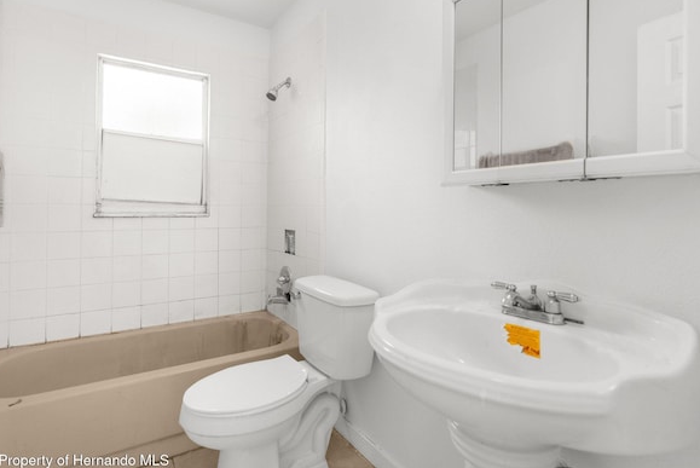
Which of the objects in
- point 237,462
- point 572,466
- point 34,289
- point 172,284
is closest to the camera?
point 572,466

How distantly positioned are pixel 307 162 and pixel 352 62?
64cm

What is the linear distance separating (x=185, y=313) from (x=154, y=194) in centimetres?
82

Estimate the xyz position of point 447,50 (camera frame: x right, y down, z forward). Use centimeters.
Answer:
(32, -61, 116)

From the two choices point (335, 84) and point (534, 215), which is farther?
point (335, 84)

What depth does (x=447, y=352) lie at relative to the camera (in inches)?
41.1

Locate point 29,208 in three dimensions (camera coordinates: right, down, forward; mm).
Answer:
(-1758, -141, 1859)

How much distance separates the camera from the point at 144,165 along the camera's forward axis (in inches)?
87.1

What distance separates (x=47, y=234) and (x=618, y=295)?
2.57 metres

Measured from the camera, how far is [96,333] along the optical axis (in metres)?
2.06

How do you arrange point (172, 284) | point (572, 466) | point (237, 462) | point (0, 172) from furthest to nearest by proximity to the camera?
point (172, 284)
point (0, 172)
point (237, 462)
point (572, 466)

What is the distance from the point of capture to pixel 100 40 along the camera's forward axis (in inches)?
79.7

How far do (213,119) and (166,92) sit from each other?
1.11 feet

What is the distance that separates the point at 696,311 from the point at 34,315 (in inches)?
108

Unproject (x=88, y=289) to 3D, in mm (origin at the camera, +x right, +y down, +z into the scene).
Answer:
(-1549, 327, 2036)

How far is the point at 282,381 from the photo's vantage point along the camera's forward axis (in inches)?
57.4

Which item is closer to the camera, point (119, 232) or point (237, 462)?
point (237, 462)

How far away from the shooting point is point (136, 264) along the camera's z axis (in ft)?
7.12

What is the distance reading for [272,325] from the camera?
238 cm

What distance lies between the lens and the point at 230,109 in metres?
2.46

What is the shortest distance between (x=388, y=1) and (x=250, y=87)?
136 centimetres

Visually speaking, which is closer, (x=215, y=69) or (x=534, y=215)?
(x=534, y=215)

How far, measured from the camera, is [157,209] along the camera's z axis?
2257 millimetres
